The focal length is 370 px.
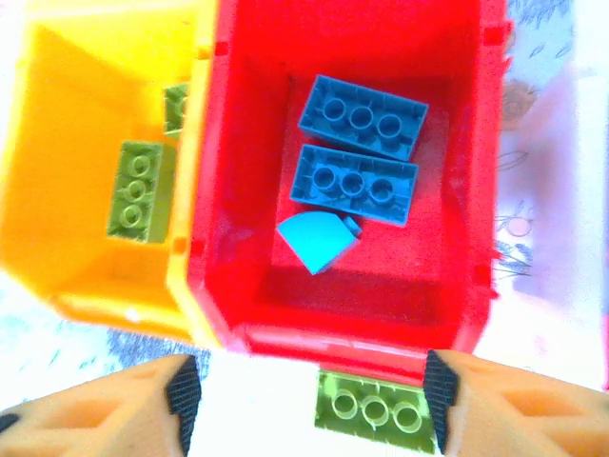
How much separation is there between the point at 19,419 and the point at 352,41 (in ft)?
0.636

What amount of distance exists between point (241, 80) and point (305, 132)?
0.051 m

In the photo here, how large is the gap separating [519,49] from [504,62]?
0.093 meters

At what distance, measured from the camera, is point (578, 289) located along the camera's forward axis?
122mm

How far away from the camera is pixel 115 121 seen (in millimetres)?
253

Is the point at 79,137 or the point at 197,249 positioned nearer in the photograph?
the point at 197,249

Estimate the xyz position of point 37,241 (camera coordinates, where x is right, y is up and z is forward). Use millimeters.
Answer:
(-154, -7, 209)

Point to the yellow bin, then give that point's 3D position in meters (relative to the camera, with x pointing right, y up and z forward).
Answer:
[57, 189], at (-0.148, 0.023, 0.218)

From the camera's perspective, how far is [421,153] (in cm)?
21.2

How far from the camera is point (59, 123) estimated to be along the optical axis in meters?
0.216

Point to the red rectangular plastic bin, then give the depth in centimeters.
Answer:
(333, 335), 17.6 centimeters

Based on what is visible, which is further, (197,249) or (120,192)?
(120,192)

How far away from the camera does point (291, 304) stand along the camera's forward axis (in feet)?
0.711

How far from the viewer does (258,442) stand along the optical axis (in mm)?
225

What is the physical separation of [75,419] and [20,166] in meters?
0.184

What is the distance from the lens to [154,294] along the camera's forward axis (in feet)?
0.730

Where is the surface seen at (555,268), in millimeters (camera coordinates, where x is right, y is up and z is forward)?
(86, -14, 127)

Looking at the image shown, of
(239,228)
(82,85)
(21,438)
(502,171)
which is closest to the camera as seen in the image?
(21,438)

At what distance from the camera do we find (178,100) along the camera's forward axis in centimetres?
23.3
